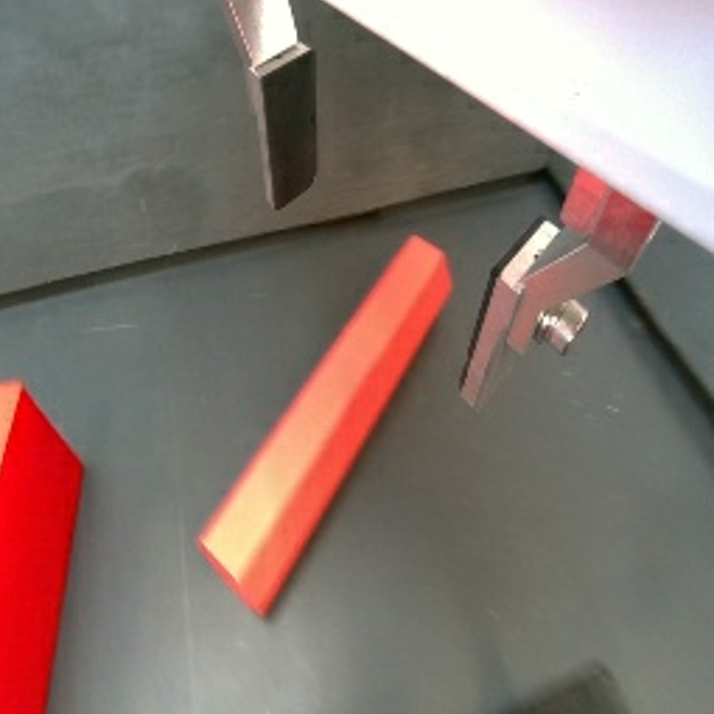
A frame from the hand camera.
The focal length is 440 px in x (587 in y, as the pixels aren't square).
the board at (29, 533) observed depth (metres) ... 0.15
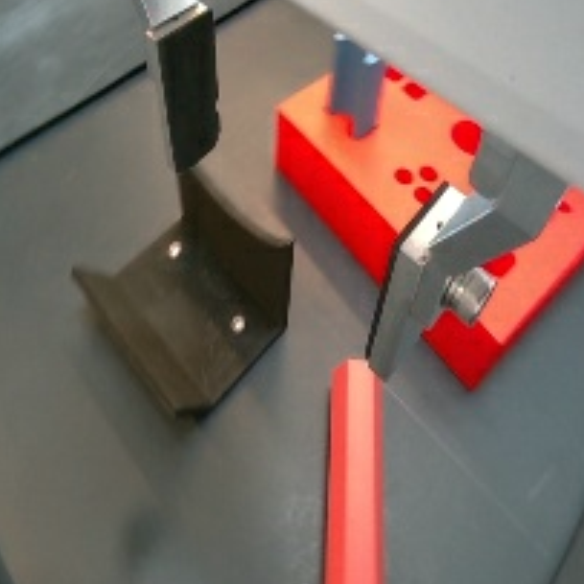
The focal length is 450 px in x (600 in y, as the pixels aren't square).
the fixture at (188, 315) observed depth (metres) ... 0.34
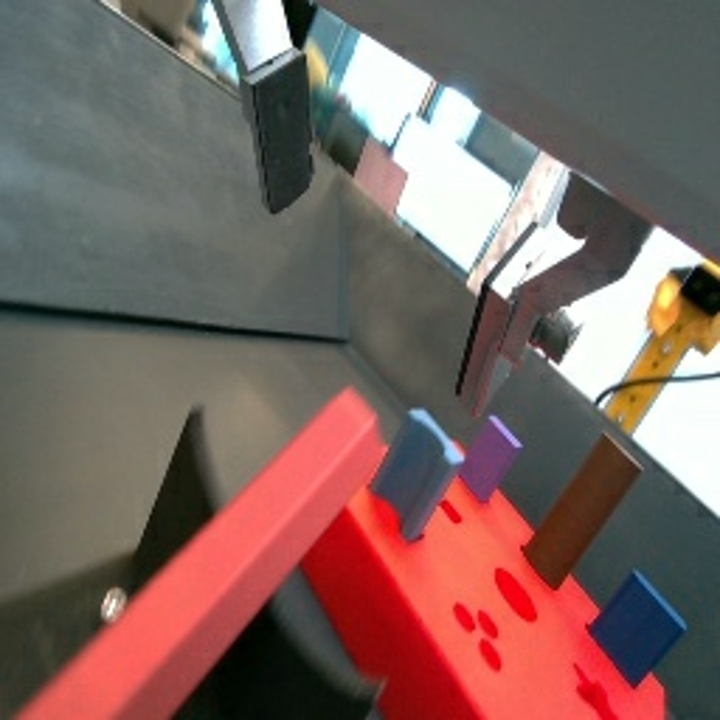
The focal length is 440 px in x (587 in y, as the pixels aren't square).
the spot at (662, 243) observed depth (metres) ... 1.28
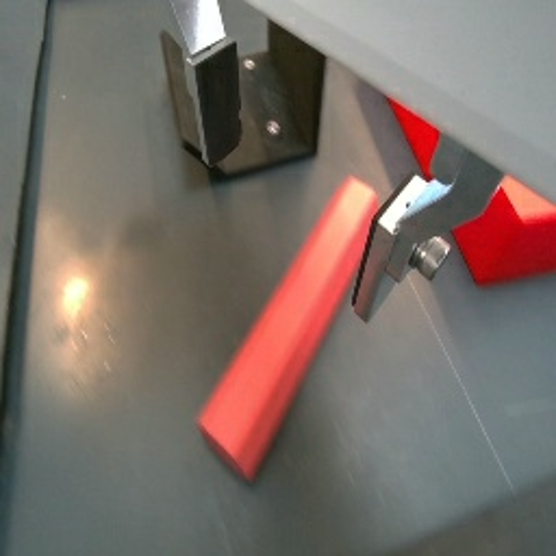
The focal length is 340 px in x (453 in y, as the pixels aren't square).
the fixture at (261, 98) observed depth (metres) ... 0.30
